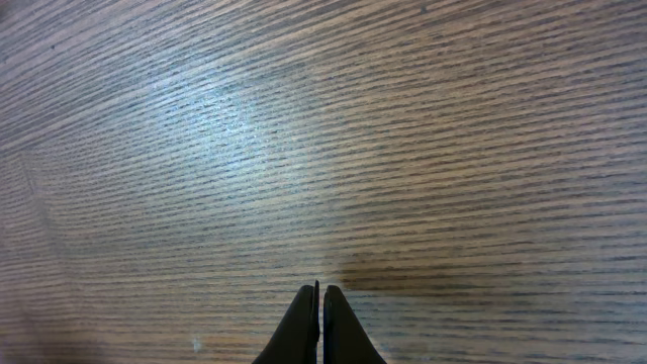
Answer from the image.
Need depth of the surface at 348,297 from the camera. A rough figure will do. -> From the viewpoint of this photo, the surface at 348,297 is 11 cm away.
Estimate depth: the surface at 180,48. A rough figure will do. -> The z-distance from the camera to the surface at 180,48 is 11 cm.
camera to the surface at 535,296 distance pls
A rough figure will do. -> The surface at 535,296 lies at roughly 9 cm from the camera.
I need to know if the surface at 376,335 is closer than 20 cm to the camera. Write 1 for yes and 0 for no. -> 1
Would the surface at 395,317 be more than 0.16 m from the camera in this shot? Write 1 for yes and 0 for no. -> 0
